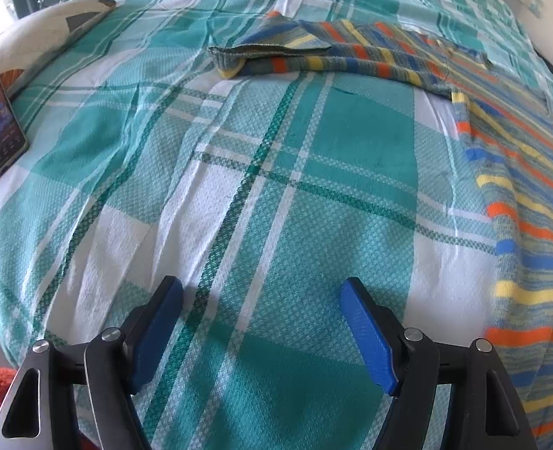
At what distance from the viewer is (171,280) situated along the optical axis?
102 millimetres

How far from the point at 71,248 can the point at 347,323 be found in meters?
0.143

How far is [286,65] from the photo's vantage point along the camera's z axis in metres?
0.182

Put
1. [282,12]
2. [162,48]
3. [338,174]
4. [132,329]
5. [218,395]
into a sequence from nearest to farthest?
[132,329]
[218,395]
[338,174]
[162,48]
[282,12]

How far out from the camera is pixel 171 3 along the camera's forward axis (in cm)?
24.6

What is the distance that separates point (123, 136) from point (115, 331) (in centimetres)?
13.3

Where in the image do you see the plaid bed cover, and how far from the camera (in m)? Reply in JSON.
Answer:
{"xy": [264, 185], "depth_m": 0.138}

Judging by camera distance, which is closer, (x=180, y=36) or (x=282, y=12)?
(x=180, y=36)

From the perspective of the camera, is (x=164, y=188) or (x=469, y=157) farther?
(x=469, y=157)

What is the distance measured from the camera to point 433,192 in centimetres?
14.7

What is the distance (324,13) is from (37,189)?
33.9 cm

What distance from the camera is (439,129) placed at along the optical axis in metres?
0.173

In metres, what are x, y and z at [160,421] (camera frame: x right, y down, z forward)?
(-0.050, 0.089, 0.085)

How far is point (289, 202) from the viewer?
0.442ft

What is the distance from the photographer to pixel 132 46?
0.206m

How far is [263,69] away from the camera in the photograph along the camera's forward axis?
0.594 feet

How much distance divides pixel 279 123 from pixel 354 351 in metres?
0.136

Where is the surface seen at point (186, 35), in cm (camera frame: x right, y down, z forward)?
(-9.0, -19.5, 21.0)
